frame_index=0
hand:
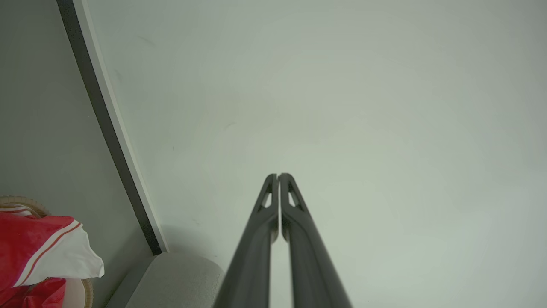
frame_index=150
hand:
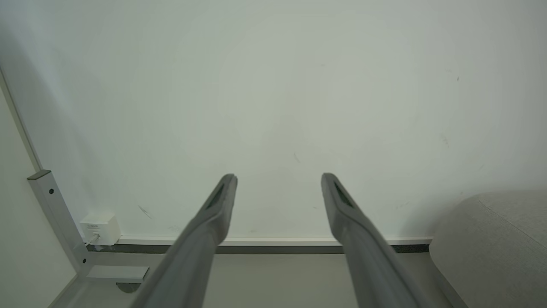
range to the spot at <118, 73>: 0.494 m
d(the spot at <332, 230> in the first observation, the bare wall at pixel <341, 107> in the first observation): 0.449 m
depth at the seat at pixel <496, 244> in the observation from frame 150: 0.423 m
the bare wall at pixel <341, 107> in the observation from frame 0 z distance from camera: 0.550 m
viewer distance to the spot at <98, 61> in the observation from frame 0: 0.490 m
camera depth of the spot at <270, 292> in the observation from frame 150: 0.608 m
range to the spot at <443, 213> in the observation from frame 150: 0.690 m
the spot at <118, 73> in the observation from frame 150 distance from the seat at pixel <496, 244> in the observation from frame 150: 0.948 m
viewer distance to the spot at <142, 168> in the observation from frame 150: 0.596 m
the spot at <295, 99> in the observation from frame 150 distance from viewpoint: 0.528 m
